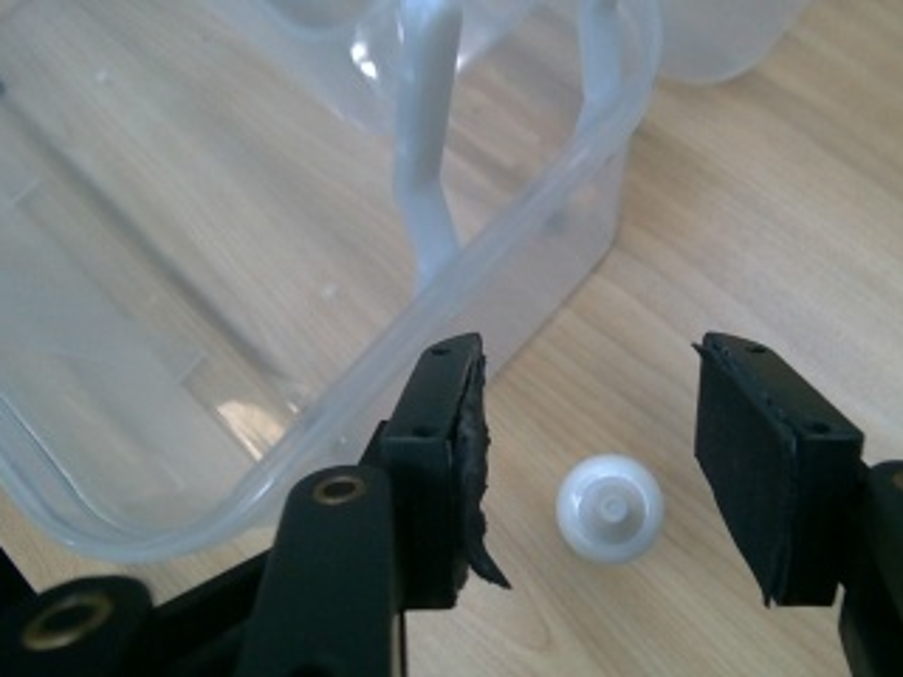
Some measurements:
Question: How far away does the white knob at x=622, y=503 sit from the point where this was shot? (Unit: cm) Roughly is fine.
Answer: 17 cm

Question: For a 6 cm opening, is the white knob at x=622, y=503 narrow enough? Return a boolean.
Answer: true

